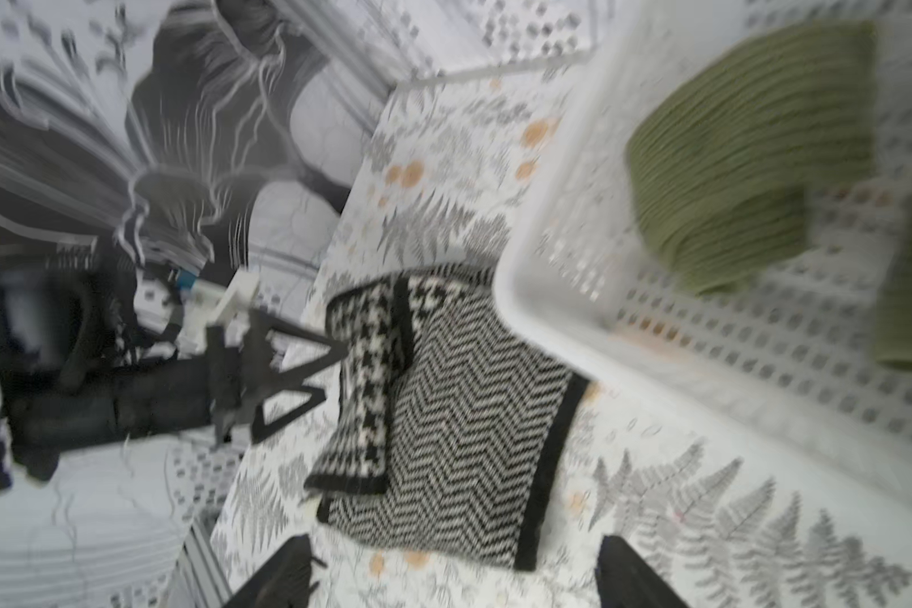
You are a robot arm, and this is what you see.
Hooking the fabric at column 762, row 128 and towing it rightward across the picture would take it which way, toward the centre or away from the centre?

away from the centre

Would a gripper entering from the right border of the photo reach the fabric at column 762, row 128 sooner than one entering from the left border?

yes

